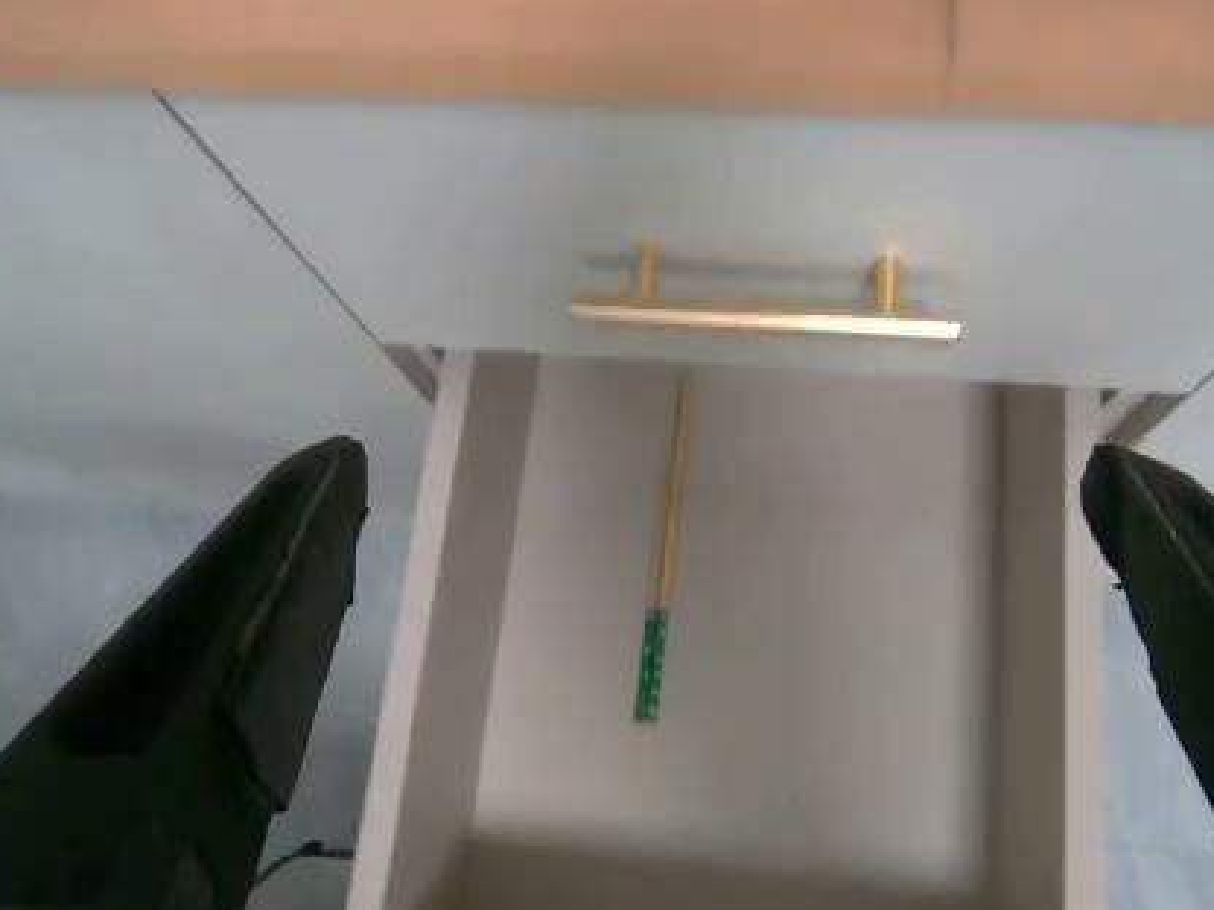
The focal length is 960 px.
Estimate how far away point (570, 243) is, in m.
0.372
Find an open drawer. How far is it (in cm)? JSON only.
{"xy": [868, 672], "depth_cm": 62.6}
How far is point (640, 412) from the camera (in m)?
0.674
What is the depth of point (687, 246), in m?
0.361
